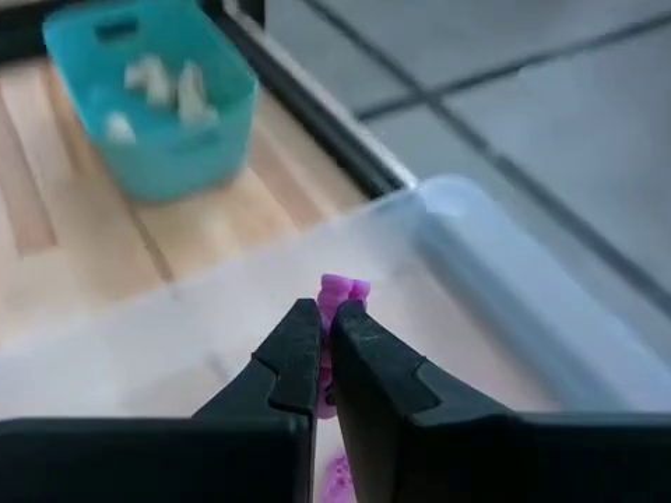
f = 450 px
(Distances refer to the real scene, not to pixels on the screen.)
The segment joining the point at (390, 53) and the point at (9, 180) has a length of 197cm.
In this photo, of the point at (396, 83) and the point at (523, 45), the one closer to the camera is the point at (396, 83).
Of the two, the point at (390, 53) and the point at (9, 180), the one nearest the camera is the point at (9, 180).
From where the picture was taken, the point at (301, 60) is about 190cm away.
